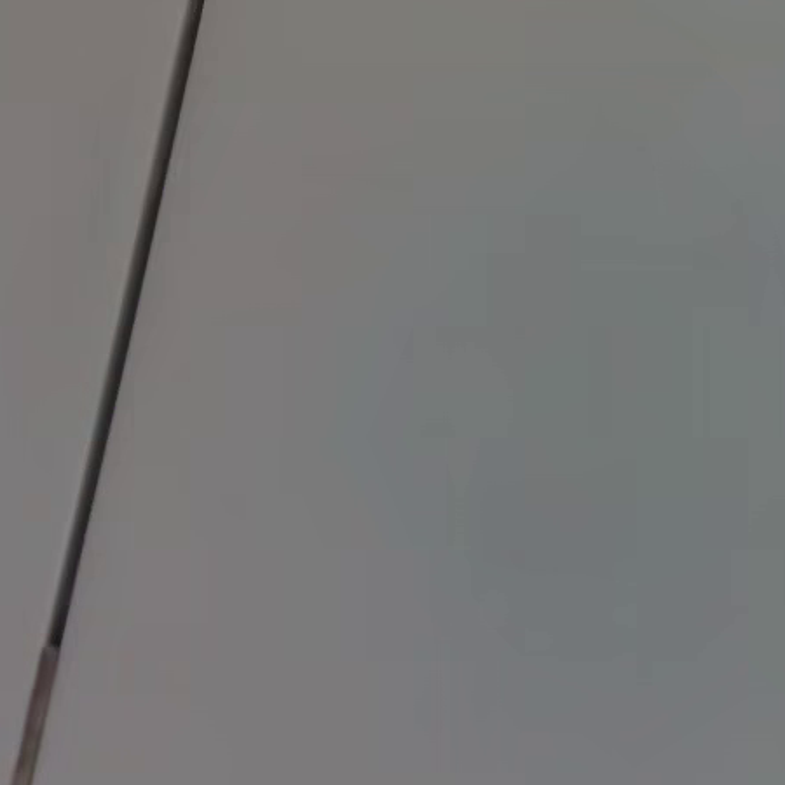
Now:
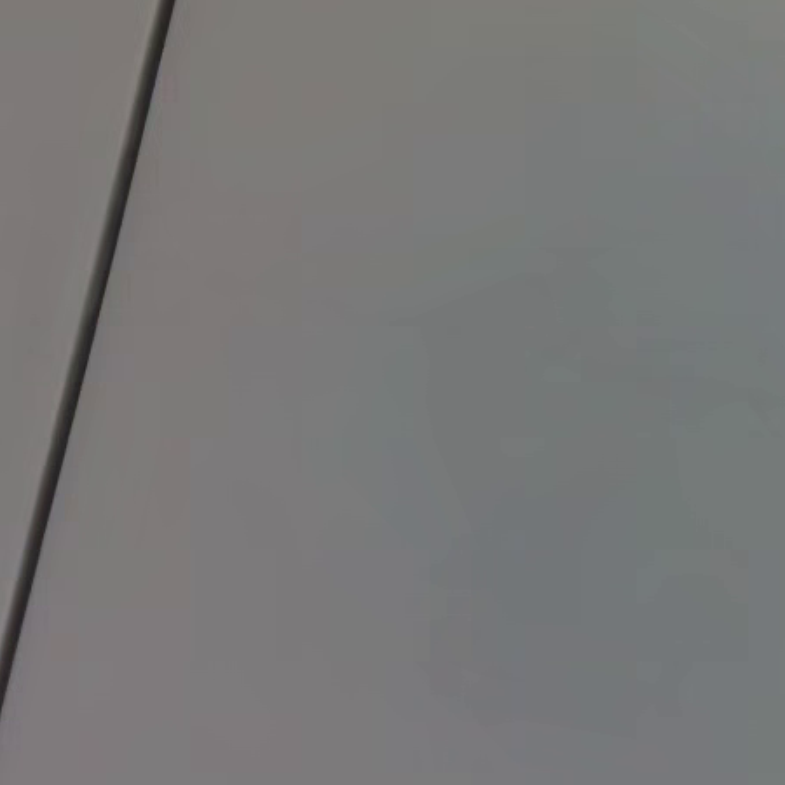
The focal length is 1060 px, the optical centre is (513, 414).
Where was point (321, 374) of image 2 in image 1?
[378, 253]
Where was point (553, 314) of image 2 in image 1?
[607, 194]
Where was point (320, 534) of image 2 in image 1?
[378, 409]
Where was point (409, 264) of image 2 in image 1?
[463, 143]
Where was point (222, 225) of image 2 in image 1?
[279, 106]
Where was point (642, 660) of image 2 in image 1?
[692, 531]
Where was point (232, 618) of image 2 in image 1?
[296, 489]
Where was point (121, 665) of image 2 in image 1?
[190, 532]
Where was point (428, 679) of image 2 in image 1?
[484, 548]
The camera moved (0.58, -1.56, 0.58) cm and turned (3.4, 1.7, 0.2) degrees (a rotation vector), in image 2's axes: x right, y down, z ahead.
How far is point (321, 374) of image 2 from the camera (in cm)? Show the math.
Same point in image 1: (378, 253)
Lens distortion: small
With the camera's turn undone = (378, 253) rotated by (-3.4, -1.7, -0.2) degrees = (347, 317)
Parallax in y = 317 - 374 = -57 px
Pixels from centre = 317 - 414 = -97 px
Depth = (focal length * move down - pixels from centre * move ahead) / parallax = (1060 * (-1.56) - (-97) * 0.58) / (-57) = (-1653.6 - (-56.26)) / (-57) = -1597.34 / (-57) = 28.0 cm
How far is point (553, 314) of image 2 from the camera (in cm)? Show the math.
Same point in image 1: (607, 194)
Lens distortion: small
With the camera's turn undone = (607, 194) rotated by (-3.4, -1.7, -0.2) degrees = (574, 259)
Parallax in y = 259 - 314 = -55 px
Pixels from centre = 259 - 414 = -155 px
Depth = (focal length * move down - pixels from centre * move ahead) / parallax = (1060 * (-1.56) - (-155) * 0.58) / (-55) = (-1653.6 - (-89.9)) / (-55) = -1563.7 / (-55) = 28.4 cm
